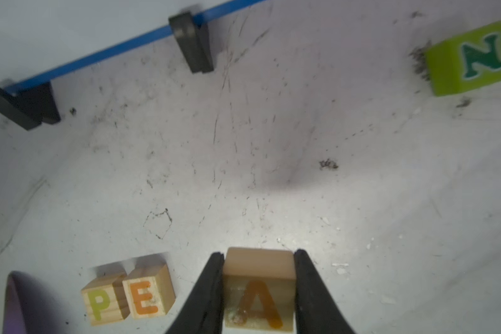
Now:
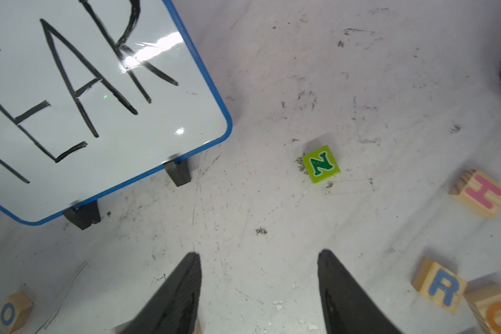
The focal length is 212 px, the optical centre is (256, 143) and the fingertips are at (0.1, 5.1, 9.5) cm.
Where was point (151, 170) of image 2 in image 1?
[146, 37]
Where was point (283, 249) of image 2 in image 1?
[360, 195]
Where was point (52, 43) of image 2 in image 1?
out of view
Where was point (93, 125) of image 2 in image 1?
out of view
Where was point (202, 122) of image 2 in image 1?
out of view
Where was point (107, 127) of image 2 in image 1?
out of view
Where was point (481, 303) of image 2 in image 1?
out of view
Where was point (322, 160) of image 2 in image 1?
[487, 50]
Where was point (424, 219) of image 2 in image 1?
out of view
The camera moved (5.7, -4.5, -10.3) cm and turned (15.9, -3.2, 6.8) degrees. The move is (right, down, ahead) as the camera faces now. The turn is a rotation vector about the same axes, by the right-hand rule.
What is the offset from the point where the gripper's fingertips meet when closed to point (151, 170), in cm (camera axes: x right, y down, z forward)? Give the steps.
Same point in image 1: (146, 37)
Lens distortion: small, but non-square pixels can throw off triangulation
Estimated depth ≈ 25.5 cm
Right of the camera ≈ -12.6 cm
Down from the camera ≈ 3.1 cm
Offset = (right, down, depth) - fingertips = (-12.6, 3.1, 25.5) - (0.1, 5.1, 9.5) = (-12.7, -2.0, 16.0) cm
Between the fingers? no
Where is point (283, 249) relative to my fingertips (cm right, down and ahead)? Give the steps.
Same point in image 1: (360, 195)
Lens distortion: small
Corrected for the turn = (360, 195) rotated by (-15.9, 3.2, -6.8) degrees = (398, 251)
Shift in x = 398 - 283 = 115 px
Pixels from centre = 398 - 256 = 142 px
Depth = (focal length * move right - pixels from centre * move ahead) / shift = (212 * 5.7 - 142 * (-10.3)) / 115 = (1208.4 - (-1462.6)) / 115 = 2671 / 115 = 23.2 cm
Right of the camera ≈ 2.9 cm
Down from the camera ≈ 10.9 cm
Offset = (right, down, depth) - fingertips = (2.9, 10.9, 23.2) - (0.1, 5.1, 9.5) = (2.8, 5.8, 13.7) cm
Between the fingers? no
